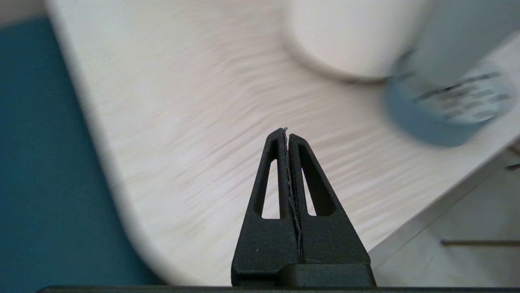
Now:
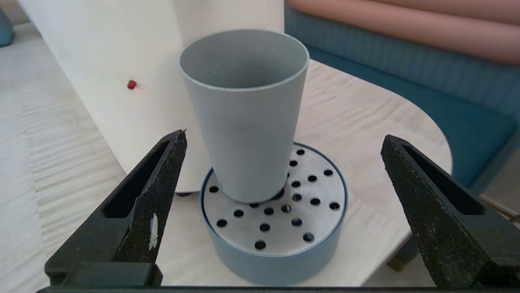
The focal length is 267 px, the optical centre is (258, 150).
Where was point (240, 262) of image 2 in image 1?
[424, 128]
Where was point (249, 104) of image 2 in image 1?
out of view
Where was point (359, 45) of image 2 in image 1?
out of view
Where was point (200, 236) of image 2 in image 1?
[373, 113]
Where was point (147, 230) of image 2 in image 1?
on the gripper
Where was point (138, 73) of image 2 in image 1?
out of view
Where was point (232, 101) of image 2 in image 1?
out of view
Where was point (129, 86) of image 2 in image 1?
out of view
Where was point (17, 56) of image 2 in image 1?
out of view
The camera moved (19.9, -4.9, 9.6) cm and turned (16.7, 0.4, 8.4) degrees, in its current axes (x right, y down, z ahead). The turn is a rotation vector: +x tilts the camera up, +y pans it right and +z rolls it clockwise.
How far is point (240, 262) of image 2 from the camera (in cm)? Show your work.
Match in image 1: (424, 128)
Lens distortion: small
With the camera's turn undone = (424, 128) rotated by (-16.7, -0.4, -8.4) degrees = (423, 182)
Shift in x = 423 - 240 = 183 px
Pixels from centre = 423 - 258 = 165 px
Depth = (focal length * move right - pixels from centre * move ahead) / shift = (267 * 19.9 - 165 * 9.6) / 183 = (5313.3 - 1584) / 183 = 3729.3 / 183 = 20.4 cm
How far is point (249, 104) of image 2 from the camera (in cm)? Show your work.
Match in image 1: out of view, so can't triangulate
Depth by eye ≈ 13.6 cm
